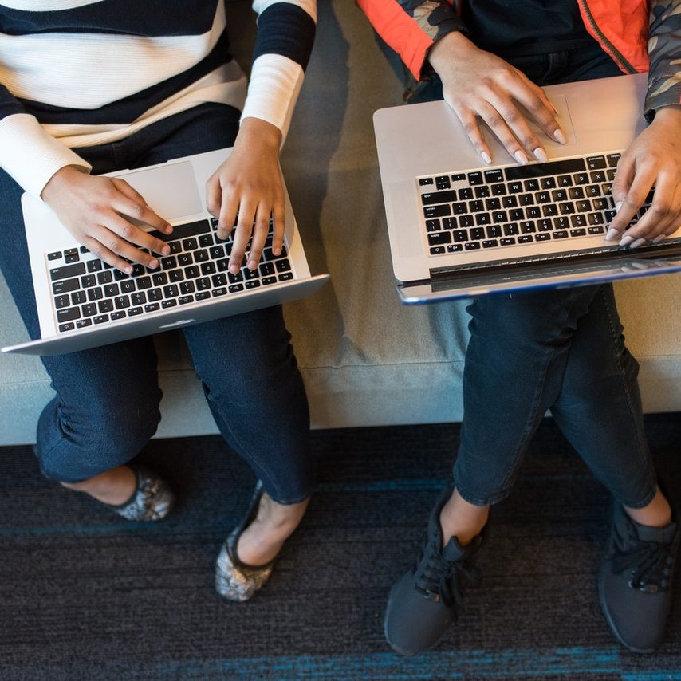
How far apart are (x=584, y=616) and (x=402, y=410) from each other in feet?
1.76

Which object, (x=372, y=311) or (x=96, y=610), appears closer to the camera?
(x=372, y=311)

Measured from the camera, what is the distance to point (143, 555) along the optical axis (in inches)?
52.3

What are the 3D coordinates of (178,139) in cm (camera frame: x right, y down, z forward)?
(-26, -32, 103)

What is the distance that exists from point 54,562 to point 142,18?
1047 mm

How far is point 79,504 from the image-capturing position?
138 centimetres

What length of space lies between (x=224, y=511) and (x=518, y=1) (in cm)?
109

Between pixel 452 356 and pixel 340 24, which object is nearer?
pixel 452 356

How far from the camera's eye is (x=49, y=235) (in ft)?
3.00

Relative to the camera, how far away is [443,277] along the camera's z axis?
2.87 ft

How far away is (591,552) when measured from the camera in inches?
50.2

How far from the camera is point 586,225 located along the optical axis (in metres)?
0.88

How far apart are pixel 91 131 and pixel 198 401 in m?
0.47

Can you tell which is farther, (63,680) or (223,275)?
(63,680)

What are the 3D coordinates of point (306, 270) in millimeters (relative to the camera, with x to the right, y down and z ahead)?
(-47, -97, 900)

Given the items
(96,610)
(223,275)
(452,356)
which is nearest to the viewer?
(223,275)

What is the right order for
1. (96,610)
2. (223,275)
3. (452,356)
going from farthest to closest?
1. (96,610)
2. (452,356)
3. (223,275)

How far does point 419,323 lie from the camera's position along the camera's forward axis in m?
1.08

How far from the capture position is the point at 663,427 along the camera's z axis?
1.37 m

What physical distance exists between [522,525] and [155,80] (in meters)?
1.06

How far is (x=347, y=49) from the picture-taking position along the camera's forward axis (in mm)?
1282

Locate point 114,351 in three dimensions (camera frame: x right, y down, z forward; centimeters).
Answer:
(-34, 2, 96)

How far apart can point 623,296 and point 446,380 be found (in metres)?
0.32
